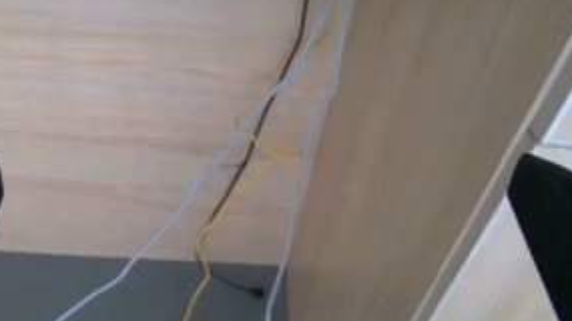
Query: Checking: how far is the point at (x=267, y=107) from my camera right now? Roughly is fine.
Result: Its depth is about 42 inches.
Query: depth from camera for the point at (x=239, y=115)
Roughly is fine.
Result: Roughly 43 inches.
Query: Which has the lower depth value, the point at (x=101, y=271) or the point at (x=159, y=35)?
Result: The closer one is the point at (x=159, y=35).
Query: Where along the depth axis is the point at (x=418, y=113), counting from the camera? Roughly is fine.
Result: Around 27 inches.
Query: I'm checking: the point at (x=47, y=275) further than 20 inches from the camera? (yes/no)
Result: Yes
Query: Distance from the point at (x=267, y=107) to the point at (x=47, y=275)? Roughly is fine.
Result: ~23 inches
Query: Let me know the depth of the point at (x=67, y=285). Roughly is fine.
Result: It's about 51 inches away.
